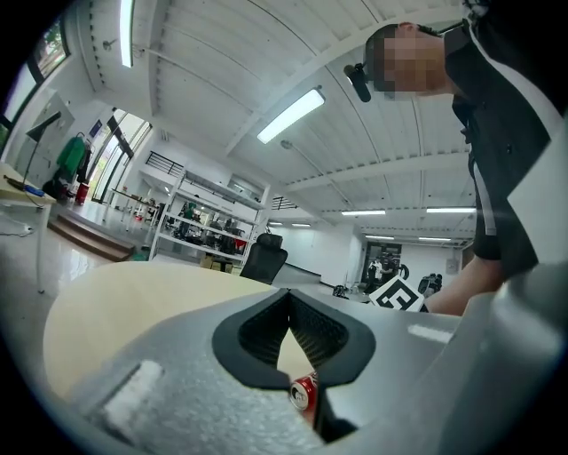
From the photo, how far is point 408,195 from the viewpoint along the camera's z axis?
2428 mm

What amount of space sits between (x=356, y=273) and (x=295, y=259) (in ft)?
8.309

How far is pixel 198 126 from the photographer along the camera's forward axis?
7.022 ft

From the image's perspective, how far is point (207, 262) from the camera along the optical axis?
2.234m

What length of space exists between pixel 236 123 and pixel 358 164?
2.377m

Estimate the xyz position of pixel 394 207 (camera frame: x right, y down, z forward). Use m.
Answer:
(3.055, -0.443, 3.164)

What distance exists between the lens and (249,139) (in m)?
2.345

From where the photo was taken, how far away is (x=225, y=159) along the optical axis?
9.185 ft

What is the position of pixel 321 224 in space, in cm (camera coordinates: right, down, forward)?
(144.7, 4.6, 531.5)

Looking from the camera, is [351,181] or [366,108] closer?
[366,108]

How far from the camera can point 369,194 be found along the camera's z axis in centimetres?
303.7

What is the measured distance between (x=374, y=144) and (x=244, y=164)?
2790 millimetres

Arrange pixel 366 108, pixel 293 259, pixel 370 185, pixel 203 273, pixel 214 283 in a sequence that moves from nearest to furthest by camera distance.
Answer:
1. pixel 214 283
2. pixel 203 273
3. pixel 366 108
4. pixel 370 185
5. pixel 293 259

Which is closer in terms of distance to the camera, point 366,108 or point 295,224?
point 366,108

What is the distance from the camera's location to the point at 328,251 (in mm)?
4928

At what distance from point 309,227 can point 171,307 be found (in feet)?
17.765

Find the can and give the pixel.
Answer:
[303, 391]

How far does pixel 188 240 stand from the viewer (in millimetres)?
2166
